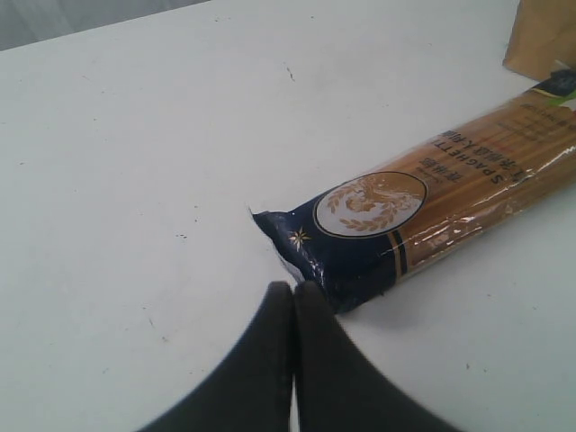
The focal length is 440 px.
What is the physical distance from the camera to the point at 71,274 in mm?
322

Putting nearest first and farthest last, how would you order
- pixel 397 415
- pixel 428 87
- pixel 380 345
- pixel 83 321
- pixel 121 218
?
pixel 397 415 < pixel 380 345 < pixel 83 321 < pixel 121 218 < pixel 428 87

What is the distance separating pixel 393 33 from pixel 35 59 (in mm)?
460

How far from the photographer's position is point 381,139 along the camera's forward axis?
1.259 ft

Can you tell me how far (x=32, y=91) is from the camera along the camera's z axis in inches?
21.01

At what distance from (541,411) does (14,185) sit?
43.6cm

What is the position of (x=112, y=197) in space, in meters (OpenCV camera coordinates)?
(-0.148, 0.001, 0.380)

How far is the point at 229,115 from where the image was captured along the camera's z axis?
17.51 inches

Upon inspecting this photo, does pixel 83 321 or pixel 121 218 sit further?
pixel 121 218

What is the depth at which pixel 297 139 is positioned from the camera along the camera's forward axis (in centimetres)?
40.1

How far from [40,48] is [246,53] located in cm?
29.9

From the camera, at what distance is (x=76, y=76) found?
0.546m

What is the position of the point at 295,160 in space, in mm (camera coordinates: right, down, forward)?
(8, -30, 380)

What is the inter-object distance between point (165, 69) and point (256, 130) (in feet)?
0.596

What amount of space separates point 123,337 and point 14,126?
32.8cm

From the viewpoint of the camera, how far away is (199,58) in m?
0.539

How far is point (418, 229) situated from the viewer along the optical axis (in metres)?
0.256

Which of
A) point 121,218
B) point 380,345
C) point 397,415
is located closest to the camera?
point 397,415

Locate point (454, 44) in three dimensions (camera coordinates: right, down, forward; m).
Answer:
(0.180, -0.163, 0.480)

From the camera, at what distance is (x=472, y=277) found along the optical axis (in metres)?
0.270

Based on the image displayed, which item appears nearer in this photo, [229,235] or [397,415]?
[397,415]

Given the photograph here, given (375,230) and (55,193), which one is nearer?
(375,230)

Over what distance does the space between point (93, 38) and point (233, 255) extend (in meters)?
0.458
